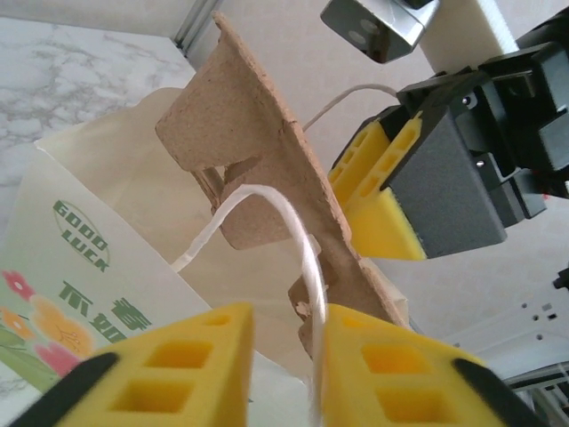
* **the spot at pixel (x=60, y=55) camera distance:** 0.52 m.
* **the spot at pixel (x=60, y=55) to the spot at pixel (x=482, y=83) straight line:** 0.60 m.
* **depth at the spot at pixel (x=367, y=43):** 0.16 m.
* **depth reading for the spot at pixel (x=64, y=49):** 0.53 m.
* **the spot at pixel (x=329, y=290) depth:** 0.15 m.
* **farther of the spot at pixel (x=482, y=83) and the spot at pixel (x=349, y=21):** The spot at pixel (x=349, y=21).
* **straight-line distance the spot at pixel (x=329, y=290) to the spot at pixel (x=399, y=287):** 0.68 m.
* **camera depth of the spot at pixel (x=399, y=287):** 0.77 m.
